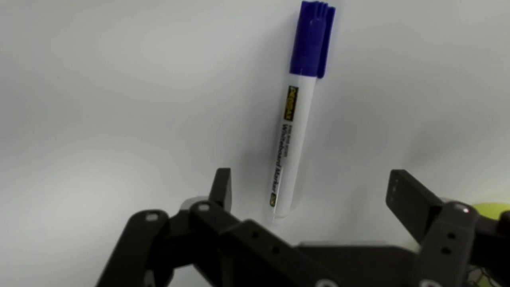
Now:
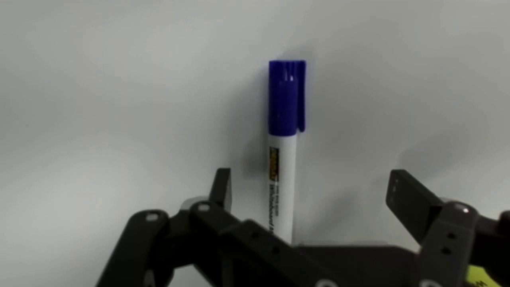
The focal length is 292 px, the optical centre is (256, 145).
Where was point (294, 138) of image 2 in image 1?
[313, 78]
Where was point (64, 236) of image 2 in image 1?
[86, 188]
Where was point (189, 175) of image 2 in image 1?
[210, 122]
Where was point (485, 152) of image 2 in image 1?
[494, 92]
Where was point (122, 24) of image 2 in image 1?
out of view
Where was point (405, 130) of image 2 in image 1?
[418, 72]
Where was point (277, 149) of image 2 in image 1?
[296, 88]
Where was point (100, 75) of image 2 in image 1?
[128, 22]
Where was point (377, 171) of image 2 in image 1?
[391, 113]
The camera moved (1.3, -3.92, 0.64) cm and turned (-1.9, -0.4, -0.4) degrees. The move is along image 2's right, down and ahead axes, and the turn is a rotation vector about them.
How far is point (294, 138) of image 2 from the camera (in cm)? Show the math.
In image 1: (313, 78)
Lens distortion: small
Corrected for the turn = (313, 78) rotated by (1.9, 0.4, 0.4) degrees = (316, 68)
Parallax in y = 68 − 138 = -70 px
Pixels from centre = 68 − 145 = -77 px
Depth = (focal length × move down − pixels from centre × move ahead) / parallax = (292 × (-3.92) − (-77) × 0.64) / (-70) = (-1144.64 − (-49.28)) / (-70) = -1095.36 / (-70) = 15.6 cm
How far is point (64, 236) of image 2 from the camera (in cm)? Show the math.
In image 1: (86, 188)
Lens distortion: small
Corrected for the turn = (86, 188) rotated by (1.9, 0.4, 0.4) degrees = (89, 177)
Parallax in y = 177 − 236 = -59 px
Pixels from centre = 177 − 145 = 32 px
Depth = (focal length × move down − pixels from centre × move ahead) / parallax = (292 × (-3.92) − 32 × 0.64) / (-59) = (-1144.64 − 20.48) / (-59) = -1165.12 / (-59) = 19.7 cm
